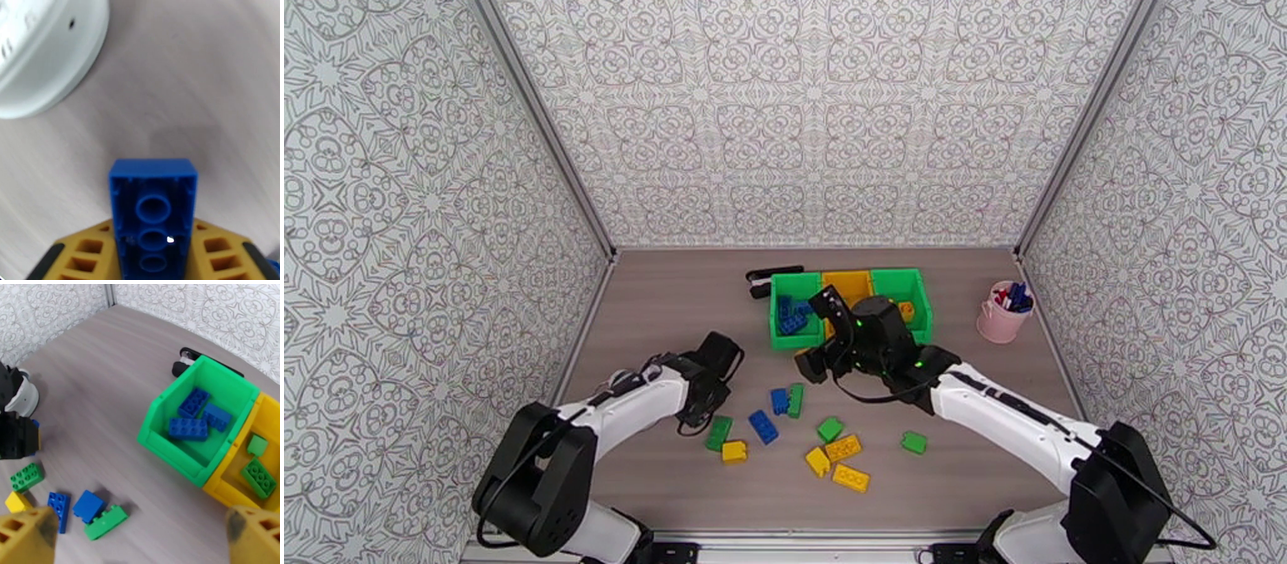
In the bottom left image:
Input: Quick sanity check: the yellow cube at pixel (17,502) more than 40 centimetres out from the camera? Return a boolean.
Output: False
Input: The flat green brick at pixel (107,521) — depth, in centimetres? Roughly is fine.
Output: Estimated at 23 centimetres.
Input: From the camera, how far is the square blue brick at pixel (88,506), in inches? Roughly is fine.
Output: The camera is 10 inches from the square blue brick at pixel (88,506).
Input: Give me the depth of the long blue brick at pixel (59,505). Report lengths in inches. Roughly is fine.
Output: Looks like 10 inches.
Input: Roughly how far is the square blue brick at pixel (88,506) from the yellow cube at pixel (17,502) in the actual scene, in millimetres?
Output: 130 millimetres or so.
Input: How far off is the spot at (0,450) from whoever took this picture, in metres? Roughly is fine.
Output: Around 0.21 metres.
